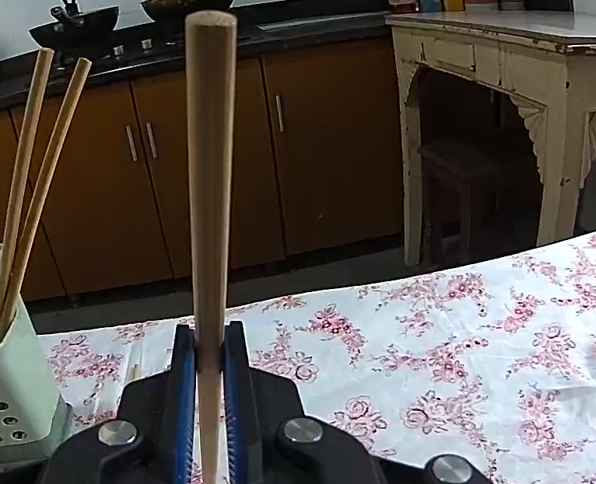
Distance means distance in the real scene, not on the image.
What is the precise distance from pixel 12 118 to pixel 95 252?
50.5 centimetres

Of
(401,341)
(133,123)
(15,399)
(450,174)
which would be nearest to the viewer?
(15,399)

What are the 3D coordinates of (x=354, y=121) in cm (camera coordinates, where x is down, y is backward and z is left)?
(-36.2, -142.7, -17.8)

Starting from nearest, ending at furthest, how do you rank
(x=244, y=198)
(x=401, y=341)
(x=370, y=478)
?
(x=370, y=478), (x=401, y=341), (x=244, y=198)

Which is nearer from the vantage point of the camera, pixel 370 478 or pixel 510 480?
pixel 370 478

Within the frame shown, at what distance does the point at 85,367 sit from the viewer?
0.356 metres

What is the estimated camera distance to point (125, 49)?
1407mm

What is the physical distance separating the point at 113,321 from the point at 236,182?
0.589 m

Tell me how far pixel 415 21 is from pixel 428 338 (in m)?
0.969

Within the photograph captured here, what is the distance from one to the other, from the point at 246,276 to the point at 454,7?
129.1 cm

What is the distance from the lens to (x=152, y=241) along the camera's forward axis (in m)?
1.468

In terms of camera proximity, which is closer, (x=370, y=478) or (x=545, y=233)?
(x=370, y=478)

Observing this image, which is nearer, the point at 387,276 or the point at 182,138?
the point at 182,138

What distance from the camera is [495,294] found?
408 millimetres

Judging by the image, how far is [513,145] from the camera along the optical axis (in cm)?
120.3

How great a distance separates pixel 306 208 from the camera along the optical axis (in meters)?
1.535

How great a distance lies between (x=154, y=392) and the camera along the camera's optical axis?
0.093 meters

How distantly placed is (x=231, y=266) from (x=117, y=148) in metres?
0.539

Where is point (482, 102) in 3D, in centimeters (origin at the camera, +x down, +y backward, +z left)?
(-44.7, -146.5, -62.7)

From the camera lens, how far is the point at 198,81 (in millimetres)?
71

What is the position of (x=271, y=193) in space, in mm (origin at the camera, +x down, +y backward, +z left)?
(-151, -1480, 80)

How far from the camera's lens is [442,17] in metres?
1.023

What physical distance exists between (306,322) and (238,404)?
31.0 centimetres
